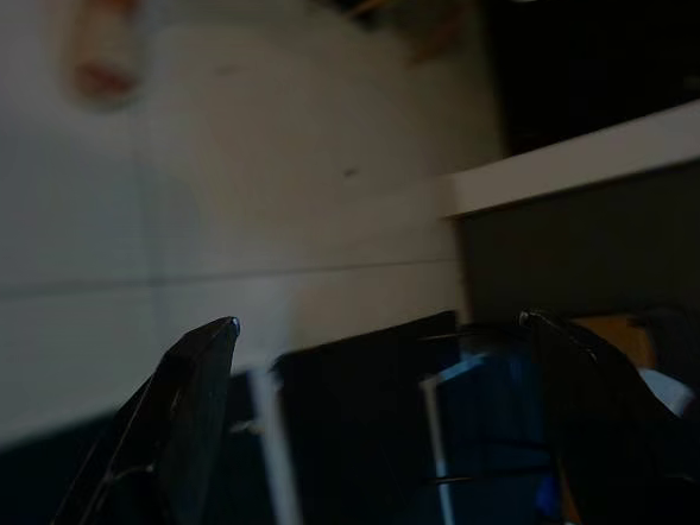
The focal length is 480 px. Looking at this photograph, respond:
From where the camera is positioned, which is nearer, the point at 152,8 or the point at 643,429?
the point at 643,429

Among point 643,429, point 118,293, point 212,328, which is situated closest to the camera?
point 643,429

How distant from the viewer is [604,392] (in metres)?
0.080

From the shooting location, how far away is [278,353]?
0.977m

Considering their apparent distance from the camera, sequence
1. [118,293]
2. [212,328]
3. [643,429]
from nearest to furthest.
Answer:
[643,429]
[212,328]
[118,293]

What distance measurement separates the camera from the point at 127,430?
2.80 inches

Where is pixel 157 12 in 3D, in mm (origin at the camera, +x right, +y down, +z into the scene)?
(-370, -480, 920)

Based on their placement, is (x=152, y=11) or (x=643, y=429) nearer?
(x=643, y=429)

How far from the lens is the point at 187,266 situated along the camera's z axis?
86.7cm

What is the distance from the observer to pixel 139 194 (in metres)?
0.835

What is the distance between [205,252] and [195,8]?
517 millimetres

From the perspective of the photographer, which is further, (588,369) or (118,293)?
(118,293)

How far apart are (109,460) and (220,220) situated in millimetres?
909

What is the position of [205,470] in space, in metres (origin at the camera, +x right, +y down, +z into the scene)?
(-0.025, 0.036, 0.083)

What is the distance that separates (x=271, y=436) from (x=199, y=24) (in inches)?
33.07

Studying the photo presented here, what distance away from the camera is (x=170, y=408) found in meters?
0.074

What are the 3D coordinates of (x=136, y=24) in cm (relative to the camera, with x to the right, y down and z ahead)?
(-39.3, -43.8, 88.1)

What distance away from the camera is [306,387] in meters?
0.990

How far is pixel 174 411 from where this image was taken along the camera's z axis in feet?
0.242

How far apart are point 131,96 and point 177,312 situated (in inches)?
15.50

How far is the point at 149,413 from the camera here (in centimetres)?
7.4

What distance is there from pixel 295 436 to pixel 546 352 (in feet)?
2.981

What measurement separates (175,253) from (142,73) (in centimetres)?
34.0
